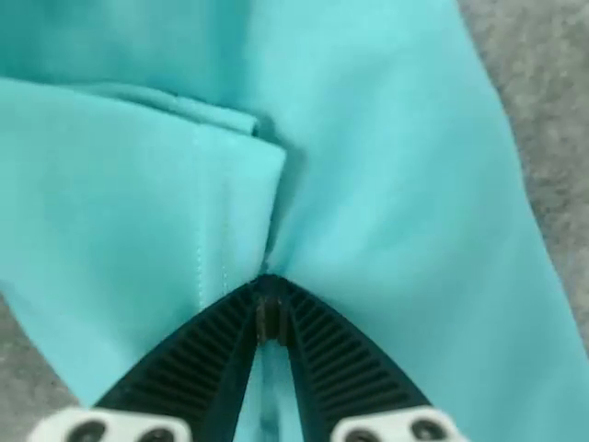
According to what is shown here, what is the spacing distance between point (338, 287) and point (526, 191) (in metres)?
0.05

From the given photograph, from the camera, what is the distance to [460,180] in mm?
100

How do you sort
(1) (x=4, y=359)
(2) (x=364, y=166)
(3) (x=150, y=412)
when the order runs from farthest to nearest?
(1) (x=4, y=359)
(2) (x=364, y=166)
(3) (x=150, y=412)

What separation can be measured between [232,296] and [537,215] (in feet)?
0.27

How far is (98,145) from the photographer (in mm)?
98

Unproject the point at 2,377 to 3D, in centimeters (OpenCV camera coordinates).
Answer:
(-9.9, 5.1, 13.6)

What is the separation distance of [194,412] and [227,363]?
0.046 ft

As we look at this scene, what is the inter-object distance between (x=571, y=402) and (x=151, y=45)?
15.5 centimetres

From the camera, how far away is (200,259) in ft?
0.36

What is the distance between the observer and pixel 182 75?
95mm

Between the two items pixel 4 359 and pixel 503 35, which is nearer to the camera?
pixel 503 35

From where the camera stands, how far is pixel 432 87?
91 mm

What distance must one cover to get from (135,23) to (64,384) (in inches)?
4.49

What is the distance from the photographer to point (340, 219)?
0.347 ft

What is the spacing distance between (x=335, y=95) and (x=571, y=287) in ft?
0.28

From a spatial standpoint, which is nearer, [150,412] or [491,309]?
[150,412]

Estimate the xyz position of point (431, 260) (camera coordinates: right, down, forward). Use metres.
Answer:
(0.033, 0.010, 0.108)

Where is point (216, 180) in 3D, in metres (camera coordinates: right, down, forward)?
(-0.021, -0.010, 0.101)

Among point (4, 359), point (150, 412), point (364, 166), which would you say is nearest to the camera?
point (150, 412)

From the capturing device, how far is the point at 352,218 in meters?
0.10

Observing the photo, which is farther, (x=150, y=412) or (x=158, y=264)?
(x=158, y=264)

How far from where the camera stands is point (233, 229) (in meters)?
0.11

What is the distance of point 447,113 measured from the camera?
0.09m
